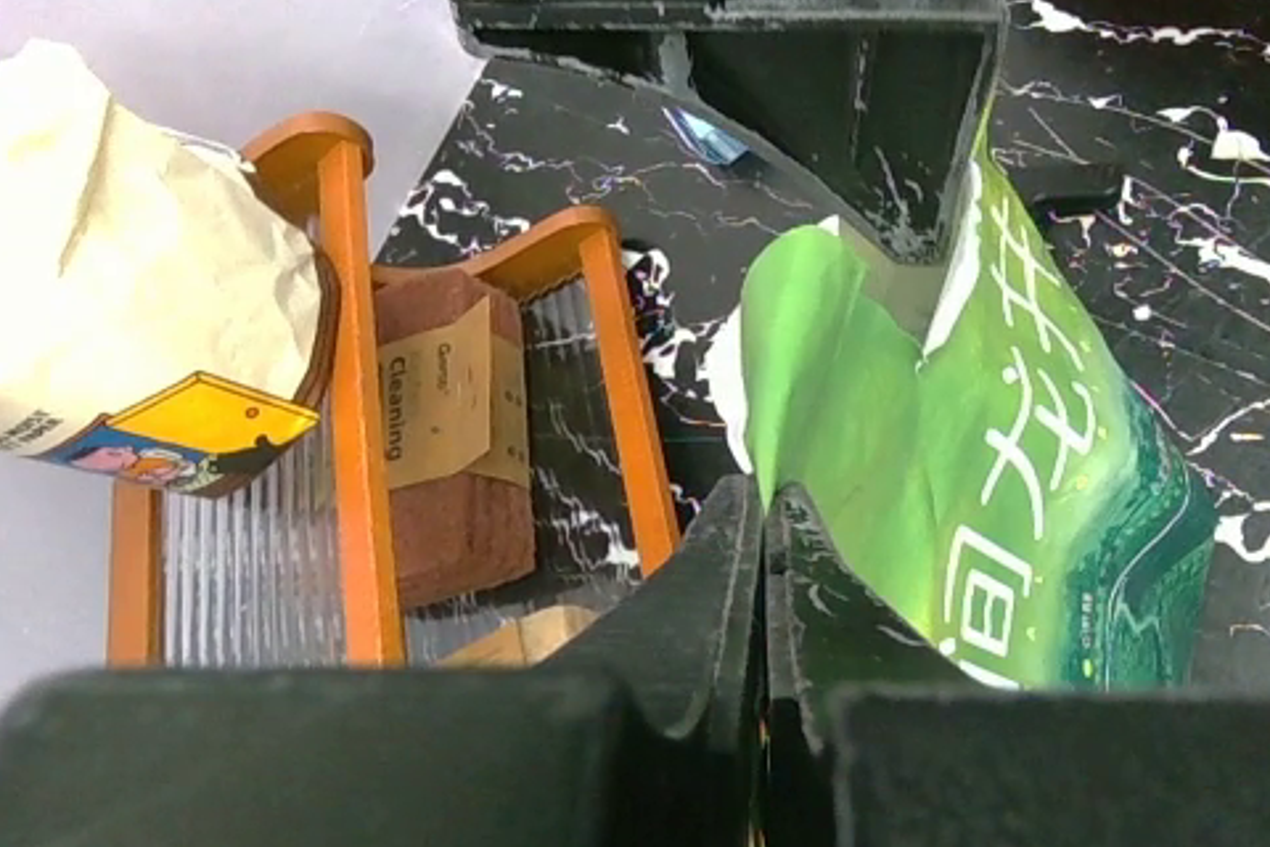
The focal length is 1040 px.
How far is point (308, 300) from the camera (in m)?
0.387
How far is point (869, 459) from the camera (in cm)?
16.5
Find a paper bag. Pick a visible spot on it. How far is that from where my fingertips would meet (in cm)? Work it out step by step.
Where the fingertips would meet: pixel (760, 506), depth ≈ 14.9 cm
Paper bag: pixel (130, 321), depth ≈ 32.5 cm
Ahead = object depth - fingertip depth = 32.5 - 14.9 = 17.6 cm
Right of the fingertips ≈ -20.3 cm
Down from the fingertips ≈ -3.5 cm
Straight-line distance = √(ahead² + right² + down²) = √(17.6² + (-20.3)² + (-3.5)²) = 27.1 cm
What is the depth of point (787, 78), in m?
0.208
